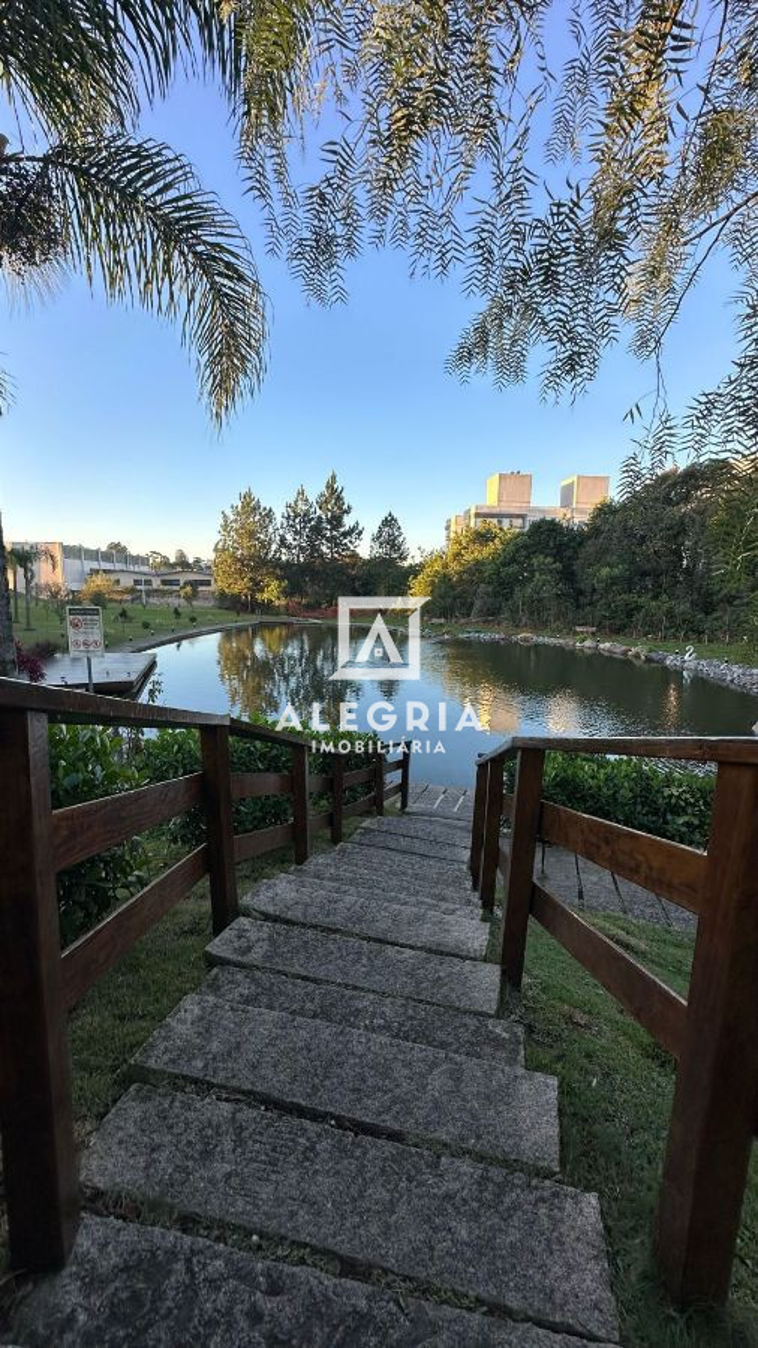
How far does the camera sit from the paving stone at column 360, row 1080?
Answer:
1.97 m
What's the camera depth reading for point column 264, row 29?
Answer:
1.86 m
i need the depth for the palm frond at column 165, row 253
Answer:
3.72 m
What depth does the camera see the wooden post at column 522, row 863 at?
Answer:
2.56 m
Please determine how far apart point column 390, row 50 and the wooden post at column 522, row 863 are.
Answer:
2.52 m
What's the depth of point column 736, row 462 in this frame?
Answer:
1.77 m
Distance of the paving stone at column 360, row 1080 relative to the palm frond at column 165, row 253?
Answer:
4.01 m
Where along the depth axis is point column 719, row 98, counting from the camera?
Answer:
1.84 m
